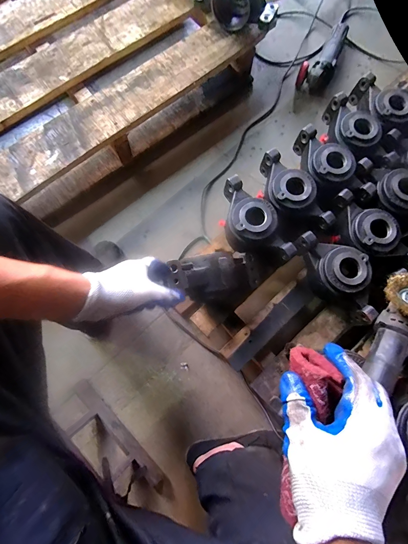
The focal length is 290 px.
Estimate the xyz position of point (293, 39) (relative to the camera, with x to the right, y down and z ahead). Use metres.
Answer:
(0.320, -0.830, 1.037)

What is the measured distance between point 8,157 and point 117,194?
0.897 feet

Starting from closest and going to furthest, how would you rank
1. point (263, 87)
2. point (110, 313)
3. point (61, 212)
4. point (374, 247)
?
point (110, 313) → point (374, 247) → point (61, 212) → point (263, 87)

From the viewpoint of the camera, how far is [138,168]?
0.876 m

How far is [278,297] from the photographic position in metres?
0.697

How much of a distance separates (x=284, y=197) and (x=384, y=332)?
1.116 ft

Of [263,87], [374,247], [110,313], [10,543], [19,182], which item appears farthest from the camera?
[263,87]

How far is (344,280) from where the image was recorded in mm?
612

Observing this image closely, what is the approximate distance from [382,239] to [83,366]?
0.766 metres

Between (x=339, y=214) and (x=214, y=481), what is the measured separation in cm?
62.5

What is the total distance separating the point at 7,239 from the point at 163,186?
0.578 meters

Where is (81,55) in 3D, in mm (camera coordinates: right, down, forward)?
(-351, -619, 833)

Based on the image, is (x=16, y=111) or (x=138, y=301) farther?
(x=16, y=111)

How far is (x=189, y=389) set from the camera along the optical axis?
0.750m

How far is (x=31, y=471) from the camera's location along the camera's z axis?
0.887 feet

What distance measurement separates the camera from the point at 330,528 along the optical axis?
0.685 ft

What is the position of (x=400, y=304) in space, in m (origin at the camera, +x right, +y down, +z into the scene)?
(0.356, 0.060, 0.526)

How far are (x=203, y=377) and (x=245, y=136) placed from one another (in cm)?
72.7

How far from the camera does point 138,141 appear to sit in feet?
2.909

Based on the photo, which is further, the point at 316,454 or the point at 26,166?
the point at 26,166

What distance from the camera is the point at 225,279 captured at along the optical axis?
587mm

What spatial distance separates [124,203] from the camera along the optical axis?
85.4 cm

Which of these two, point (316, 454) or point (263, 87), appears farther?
point (263, 87)
